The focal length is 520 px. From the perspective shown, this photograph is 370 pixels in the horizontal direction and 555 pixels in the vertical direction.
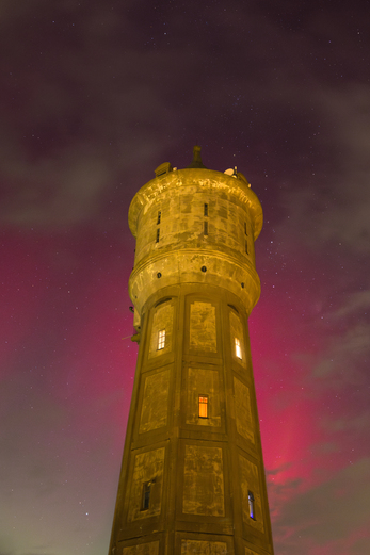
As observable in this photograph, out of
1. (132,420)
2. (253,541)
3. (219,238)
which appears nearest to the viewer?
(253,541)

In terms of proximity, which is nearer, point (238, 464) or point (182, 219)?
point (238, 464)

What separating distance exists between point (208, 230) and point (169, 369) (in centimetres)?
1026

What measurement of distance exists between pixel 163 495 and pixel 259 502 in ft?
18.6

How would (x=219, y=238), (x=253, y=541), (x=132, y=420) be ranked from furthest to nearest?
(x=219, y=238), (x=132, y=420), (x=253, y=541)

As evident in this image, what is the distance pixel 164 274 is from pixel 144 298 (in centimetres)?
270

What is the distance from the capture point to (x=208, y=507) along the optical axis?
960 inches

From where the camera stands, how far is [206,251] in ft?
111

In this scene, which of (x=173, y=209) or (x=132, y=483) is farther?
(x=173, y=209)

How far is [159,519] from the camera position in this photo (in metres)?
24.0

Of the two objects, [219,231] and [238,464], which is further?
[219,231]

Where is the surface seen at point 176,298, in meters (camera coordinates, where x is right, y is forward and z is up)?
(-0.55, 33.31, -1.39)

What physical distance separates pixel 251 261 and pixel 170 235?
6234mm

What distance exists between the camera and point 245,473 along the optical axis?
87.9ft

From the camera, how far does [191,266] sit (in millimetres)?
33746

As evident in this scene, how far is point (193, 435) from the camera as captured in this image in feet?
88.0

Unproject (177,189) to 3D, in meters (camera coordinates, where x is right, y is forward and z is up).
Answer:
(-0.53, 37.72, 6.36)

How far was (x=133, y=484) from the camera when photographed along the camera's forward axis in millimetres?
26352

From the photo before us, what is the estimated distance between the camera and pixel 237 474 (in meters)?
25.8

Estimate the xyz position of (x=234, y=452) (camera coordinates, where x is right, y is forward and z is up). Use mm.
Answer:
(2580, 26540, -9193)

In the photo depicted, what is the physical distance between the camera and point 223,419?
27.9 m

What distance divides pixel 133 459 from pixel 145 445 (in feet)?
3.32

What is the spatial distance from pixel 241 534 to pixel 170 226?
20076 mm
